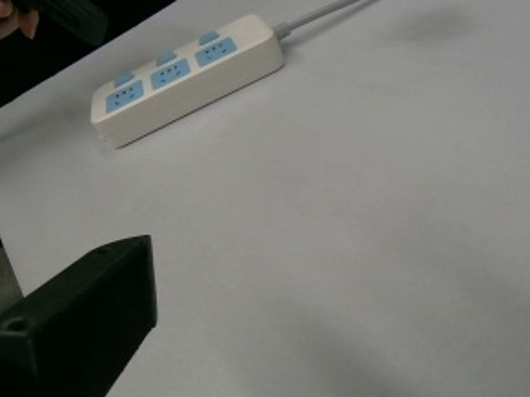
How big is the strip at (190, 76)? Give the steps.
Physical size ~ 16.3 cm
Opposite edges: (92, 125), (276, 34)
Apparent size = sqrt((276 - 92)**2 + (125 - 34)**2) = 205 px
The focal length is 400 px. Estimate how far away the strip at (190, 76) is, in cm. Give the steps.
Depth = focal length * physical size / apparent size = 400 * 16.3 / 205 = 31.8 cm
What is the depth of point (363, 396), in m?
0.154
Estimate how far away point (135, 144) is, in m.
0.330
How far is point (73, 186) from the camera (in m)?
0.319
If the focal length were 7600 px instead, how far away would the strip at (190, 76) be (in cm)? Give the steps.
Depth = focal length * physical size / apparent size = 7600 * 16.3 / 205 = 604.3 cm
